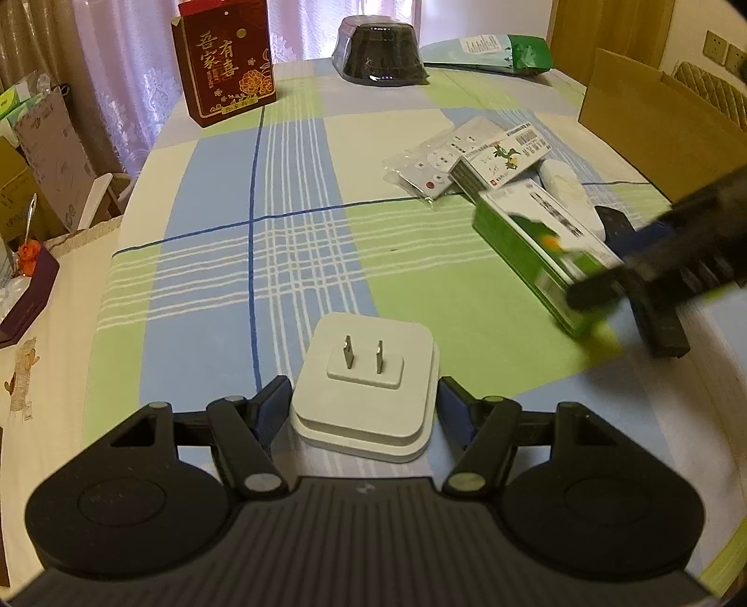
(1) In a photo editor, should I drag the white plug adapter right or left to bring it horizontally closer to the green pouch? Return JSON.
Solution: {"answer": "right"}
(2) If the column index for the green pouch were accidentally copied from the white plug adapter, would it be too small or too large, with columns numbered left to right? Return JSON.
Solution: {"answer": "too small"}
(3) If you ran a tape measure from the lens to each object, which of the white plug adapter or the green pouch would give the larger reading? Return JSON.
Solution: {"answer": "the green pouch"}
(4) Which wording, farther from or closer to, turns 'the white plug adapter is ___ the lens than the green pouch' into a correct statement? Return JSON.
Solution: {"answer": "closer to"}
